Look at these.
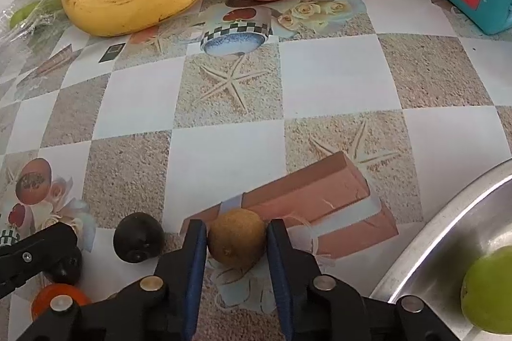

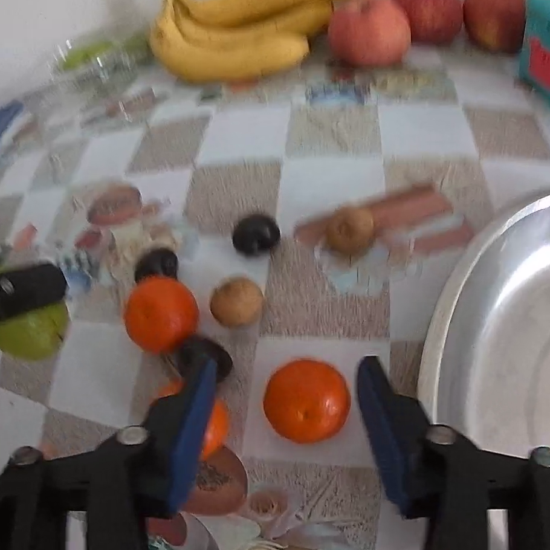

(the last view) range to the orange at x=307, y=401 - 13.9 centimetres
